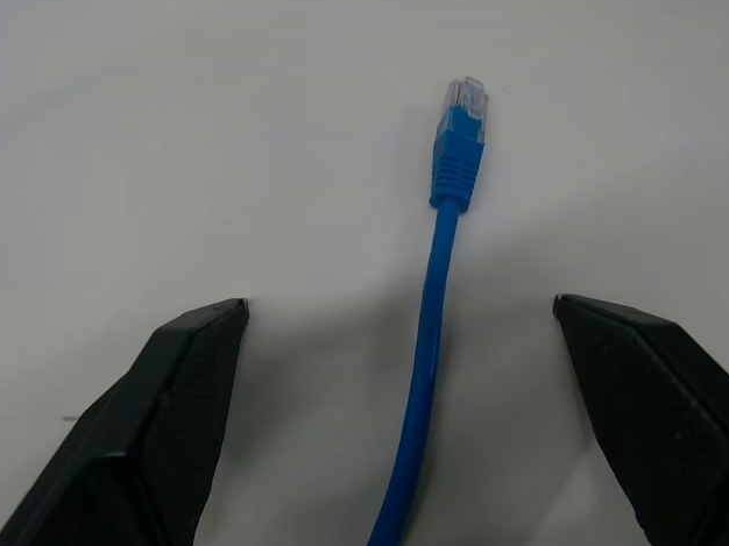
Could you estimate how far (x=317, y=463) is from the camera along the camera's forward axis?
0.09 metres

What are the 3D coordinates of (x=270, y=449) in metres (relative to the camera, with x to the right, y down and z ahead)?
(-0.019, 0.035, 0.091)

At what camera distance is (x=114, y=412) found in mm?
59

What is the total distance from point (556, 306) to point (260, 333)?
64mm

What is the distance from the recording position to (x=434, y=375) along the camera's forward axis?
0.09 metres

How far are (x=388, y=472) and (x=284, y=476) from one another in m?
0.02

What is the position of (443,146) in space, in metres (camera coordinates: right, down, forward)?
(0.018, -0.029, 0.107)

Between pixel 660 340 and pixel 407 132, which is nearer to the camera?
pixel 660 340

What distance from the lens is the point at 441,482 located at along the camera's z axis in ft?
0.29

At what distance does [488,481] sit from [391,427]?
0.02 m

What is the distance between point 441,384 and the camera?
96 millimetres

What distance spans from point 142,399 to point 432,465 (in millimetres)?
56

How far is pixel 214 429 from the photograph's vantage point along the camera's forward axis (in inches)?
3.11

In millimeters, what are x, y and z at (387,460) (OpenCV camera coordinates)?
(4, 37, 90)

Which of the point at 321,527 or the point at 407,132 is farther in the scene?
the point at 407,132

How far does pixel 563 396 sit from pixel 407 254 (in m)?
0.04

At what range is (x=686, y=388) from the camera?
63 millimetres

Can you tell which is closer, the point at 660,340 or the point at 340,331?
the point at 660,340

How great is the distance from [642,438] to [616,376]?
0.01 metres

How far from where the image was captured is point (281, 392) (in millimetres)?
96

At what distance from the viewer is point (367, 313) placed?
10.2 centimetres
